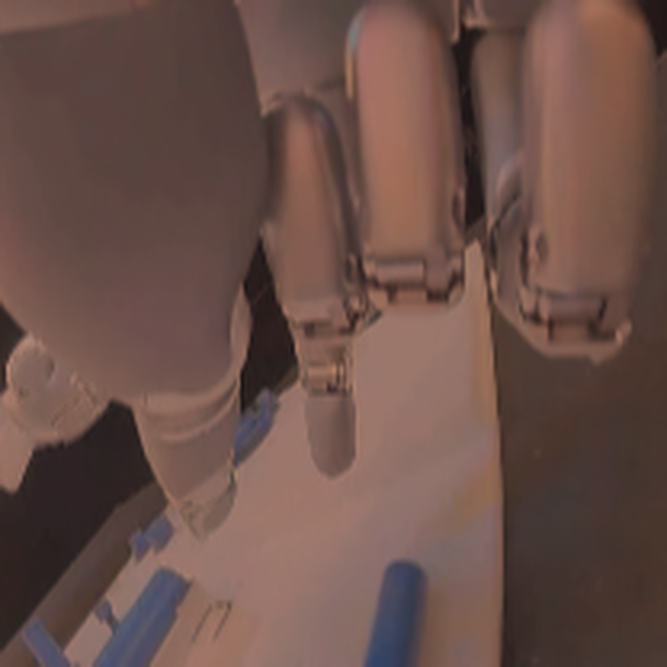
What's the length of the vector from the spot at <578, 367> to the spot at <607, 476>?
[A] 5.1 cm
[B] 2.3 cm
A
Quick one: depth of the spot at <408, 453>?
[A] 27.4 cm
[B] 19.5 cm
B
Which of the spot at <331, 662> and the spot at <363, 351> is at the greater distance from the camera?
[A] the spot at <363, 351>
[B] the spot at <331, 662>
A
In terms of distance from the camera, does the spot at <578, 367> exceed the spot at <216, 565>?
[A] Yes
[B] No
B
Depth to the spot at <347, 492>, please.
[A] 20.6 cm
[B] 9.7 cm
A
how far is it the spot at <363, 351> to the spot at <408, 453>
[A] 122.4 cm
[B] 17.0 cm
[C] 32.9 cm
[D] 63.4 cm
B
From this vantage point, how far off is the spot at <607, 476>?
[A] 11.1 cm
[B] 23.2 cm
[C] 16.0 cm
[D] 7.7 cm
A
